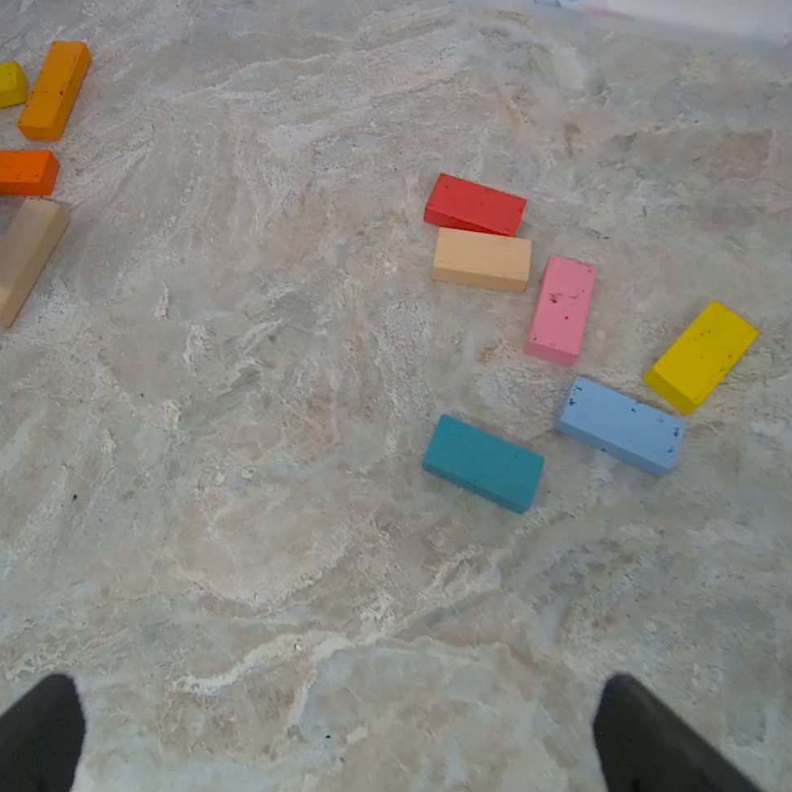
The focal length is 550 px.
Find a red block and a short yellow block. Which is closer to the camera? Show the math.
Red block: at (468, 205), depth ≈ 36.5 cm
Short yellow block: at (702, 356), depth ≈ 31.5 cm
Depths: 31.5 < 36.5
Closer to the camera: short yellow block
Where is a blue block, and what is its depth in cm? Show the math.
Position in the image: (484, 465)
Opposite edges: (431, 442), (537, 487)
Size in the image = √((537 - 431)² + (487 - 442)²) = 115 px
Real size ≈ 6.1 cm
Distance from the camera = focal length · real size / size in the image = 550 · 6.1 / 115 = 29.2 cm
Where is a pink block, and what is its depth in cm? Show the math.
Position in the image: (555, 342)
Opposite edges: (549, 361), (575, 262)
Size in the image = √((575 - 549)² + (361 - 262)²) = 102 px
Real size ≈ 6.4 cm
Distance from the camera = focal length · real size / size in the image = 550 · 6.4 / 102 = 34.5 cm
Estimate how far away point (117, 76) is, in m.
0.451
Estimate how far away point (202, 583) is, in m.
0.300
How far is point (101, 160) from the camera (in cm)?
41.8
